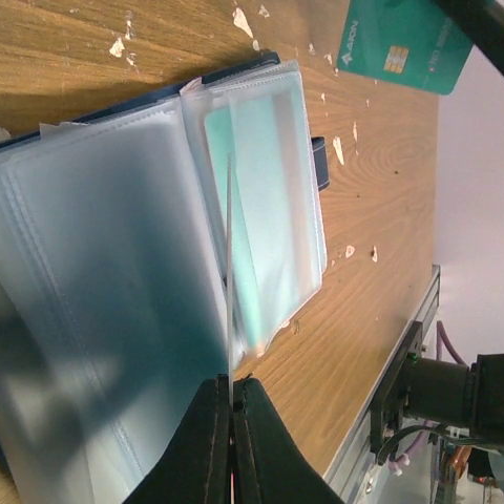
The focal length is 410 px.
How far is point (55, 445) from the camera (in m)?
0.089
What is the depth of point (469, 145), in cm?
59.8
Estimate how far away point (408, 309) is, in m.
0.492
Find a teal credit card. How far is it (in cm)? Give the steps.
Position in the image: (404, 42)
Edges: (345, 25), (467, 54)
Apparent size = sqrt((467 - 345)^2 + (54 - 25)^2) = 125 px
Real size: about 5.2 cm
Depth = focal length * real size / apparent size = 410 * 5.2 / 125 = 17.1 cm
